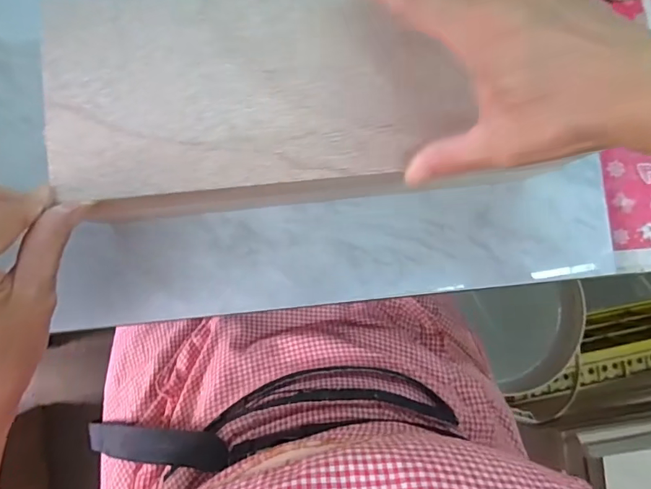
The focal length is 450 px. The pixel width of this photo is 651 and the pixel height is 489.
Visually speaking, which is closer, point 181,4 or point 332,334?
point 181,4

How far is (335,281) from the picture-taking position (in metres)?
0.366

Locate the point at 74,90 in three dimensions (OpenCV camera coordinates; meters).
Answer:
(-0.145, -0.089, 0.262)

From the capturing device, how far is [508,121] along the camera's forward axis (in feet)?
0.734

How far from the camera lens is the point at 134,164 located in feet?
0.862

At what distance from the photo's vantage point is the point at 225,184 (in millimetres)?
270

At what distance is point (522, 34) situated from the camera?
0.688 feet

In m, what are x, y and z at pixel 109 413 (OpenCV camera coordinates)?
(-0.205, 0.161, 0.435)

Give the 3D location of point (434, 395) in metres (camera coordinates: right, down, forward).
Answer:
(0.086, 0.119, 0.358)

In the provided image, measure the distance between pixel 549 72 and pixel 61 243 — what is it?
26.3cm

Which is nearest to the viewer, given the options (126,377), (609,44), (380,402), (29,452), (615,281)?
(609,44)

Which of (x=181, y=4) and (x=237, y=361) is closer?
(x=181, y=4)

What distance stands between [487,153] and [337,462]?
6.56 inches

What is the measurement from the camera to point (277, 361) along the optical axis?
385 millimetres

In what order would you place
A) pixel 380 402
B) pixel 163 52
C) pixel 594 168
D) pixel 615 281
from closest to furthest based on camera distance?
pixel 163 52 < pixel 380 402 < pixel 594 168 < pixel 615 281

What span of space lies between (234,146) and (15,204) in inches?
4.66

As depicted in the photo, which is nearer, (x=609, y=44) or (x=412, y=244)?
(x=609, y=44)

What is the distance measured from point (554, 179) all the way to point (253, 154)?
26.1 cm

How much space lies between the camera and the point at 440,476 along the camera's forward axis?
0.623 ft

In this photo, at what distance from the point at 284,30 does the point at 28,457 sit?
3.442 ft

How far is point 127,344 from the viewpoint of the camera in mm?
455

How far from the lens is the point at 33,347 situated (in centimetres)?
22.8

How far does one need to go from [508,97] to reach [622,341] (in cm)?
83.9
